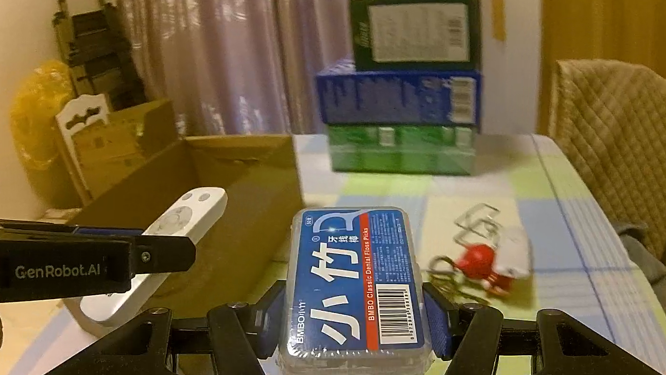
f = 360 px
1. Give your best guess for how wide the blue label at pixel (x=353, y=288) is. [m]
Around 0.043 m
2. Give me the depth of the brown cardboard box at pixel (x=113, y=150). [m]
Around 1.133 m
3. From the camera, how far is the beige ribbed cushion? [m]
Around 0.632 m
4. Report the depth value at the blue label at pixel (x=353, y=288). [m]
Around 0.124 m
